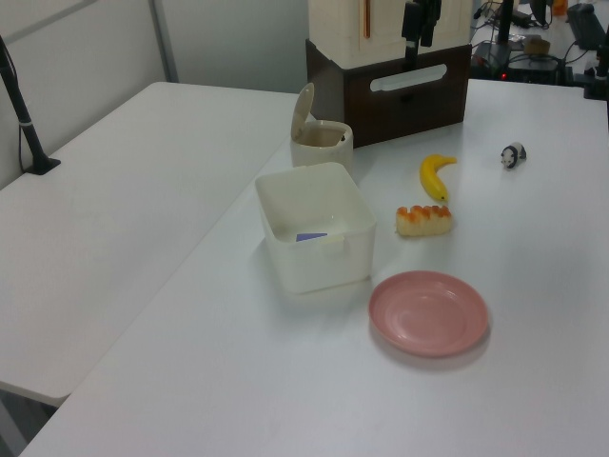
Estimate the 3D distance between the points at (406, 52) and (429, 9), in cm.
8.2
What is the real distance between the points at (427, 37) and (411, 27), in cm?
9.2
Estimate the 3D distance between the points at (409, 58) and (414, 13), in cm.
8.8
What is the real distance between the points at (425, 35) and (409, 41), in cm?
10.2
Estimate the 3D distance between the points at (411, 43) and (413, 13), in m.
0.057
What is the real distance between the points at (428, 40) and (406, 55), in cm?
10.0
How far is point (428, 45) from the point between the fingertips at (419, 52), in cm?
4.4
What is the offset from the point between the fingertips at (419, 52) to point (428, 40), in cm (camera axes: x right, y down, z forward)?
2.3, -3.1, 2.3
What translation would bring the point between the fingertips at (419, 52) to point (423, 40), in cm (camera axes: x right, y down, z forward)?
1.5, -3.3, 2.8
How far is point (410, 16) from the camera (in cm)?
101.9
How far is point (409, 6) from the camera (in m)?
1.010
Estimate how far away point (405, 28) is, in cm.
103.2
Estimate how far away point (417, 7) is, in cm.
100.4
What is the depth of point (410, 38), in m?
1.034
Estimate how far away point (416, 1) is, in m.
1.030
